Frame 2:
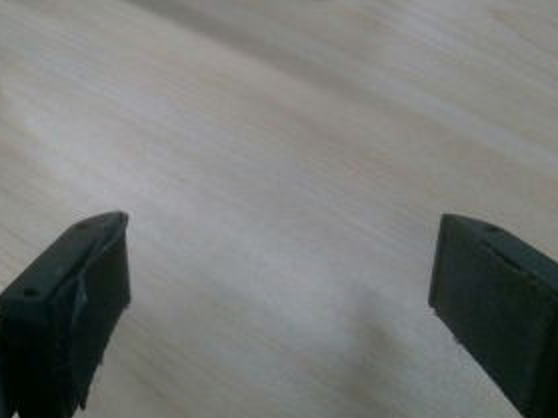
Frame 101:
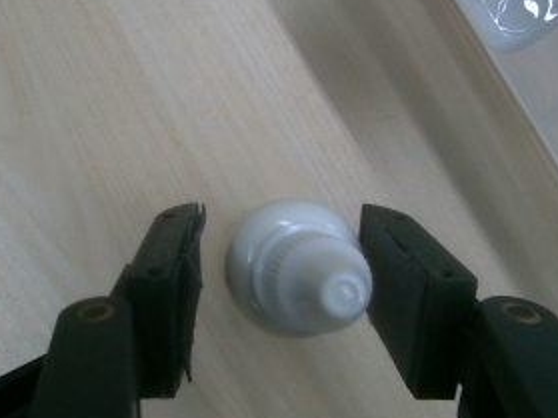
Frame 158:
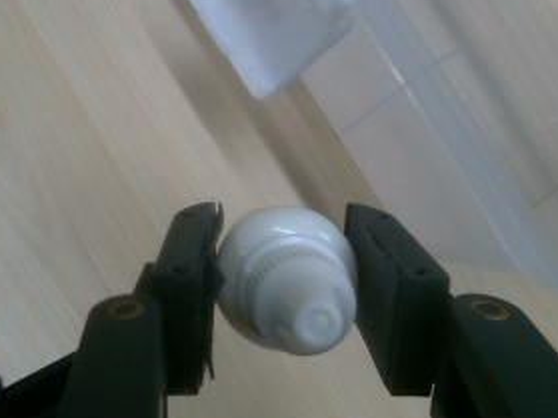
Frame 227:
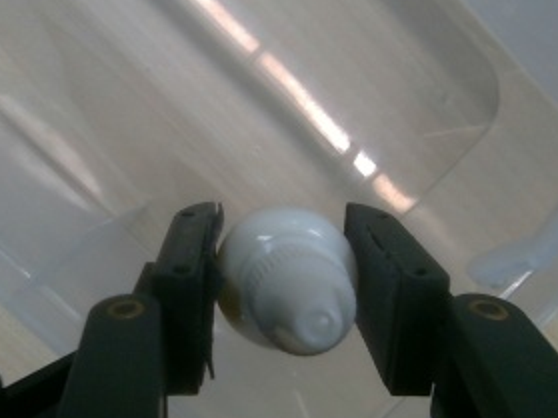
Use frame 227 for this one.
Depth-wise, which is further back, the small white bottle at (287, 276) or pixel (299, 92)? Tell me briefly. Farther: pixel (299, 92)
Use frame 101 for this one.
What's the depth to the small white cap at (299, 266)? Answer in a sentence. I'd say 8.1 cm.
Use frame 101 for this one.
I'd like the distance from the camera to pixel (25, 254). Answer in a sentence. The camera is 13.0 cm from pixel (25, 254).
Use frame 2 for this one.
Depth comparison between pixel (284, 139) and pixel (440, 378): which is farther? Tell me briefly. Probably pixel (284, 139).
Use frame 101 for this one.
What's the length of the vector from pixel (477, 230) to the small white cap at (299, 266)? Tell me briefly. Somewhere around 9.6 cm.
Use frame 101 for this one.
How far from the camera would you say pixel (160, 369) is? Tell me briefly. About 7.3 cm.
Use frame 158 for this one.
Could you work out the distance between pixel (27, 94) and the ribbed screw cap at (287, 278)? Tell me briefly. Roughly 19.7 cm.
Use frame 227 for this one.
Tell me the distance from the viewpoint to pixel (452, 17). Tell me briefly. About 20.6 cm.
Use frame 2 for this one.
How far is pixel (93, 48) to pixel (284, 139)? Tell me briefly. Best guess: 7.6 cm.
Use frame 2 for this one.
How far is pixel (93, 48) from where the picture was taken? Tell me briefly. 14.8 cm, roughly.
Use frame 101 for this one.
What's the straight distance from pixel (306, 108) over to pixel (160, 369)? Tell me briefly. 9.9 cm
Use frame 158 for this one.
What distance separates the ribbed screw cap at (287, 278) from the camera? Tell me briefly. Maybe 7.6 cm.
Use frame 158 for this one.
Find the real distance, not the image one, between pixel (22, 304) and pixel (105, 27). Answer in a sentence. I'd say 14.7 cm.
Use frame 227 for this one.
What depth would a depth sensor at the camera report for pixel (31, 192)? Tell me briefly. 19.3 cm or so.
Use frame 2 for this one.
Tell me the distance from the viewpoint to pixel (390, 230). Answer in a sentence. Pixel (390, 230) sits about 13.3 cm away.
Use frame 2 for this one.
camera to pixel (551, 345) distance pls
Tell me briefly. 6.9 cm, roughly.
